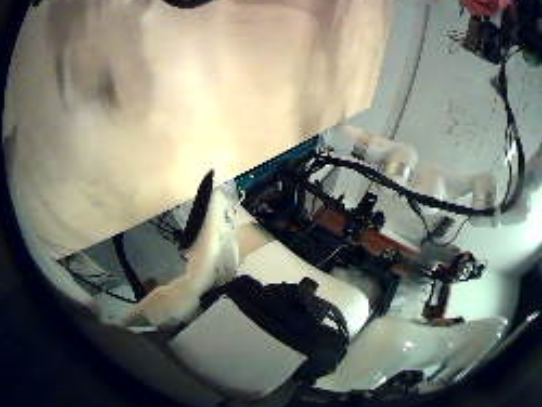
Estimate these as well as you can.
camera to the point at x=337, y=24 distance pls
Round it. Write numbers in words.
Seventeen centimetres.
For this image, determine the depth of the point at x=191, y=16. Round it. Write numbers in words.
Eight centimetres.
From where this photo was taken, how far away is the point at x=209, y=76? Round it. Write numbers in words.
Fourteen centimetres.
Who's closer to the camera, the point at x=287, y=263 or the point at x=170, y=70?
The point at x=170, y=70.
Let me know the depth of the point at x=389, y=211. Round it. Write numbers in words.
One hundred forty-one centimetres.
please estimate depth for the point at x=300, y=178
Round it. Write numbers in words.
Forty-four centimetres.
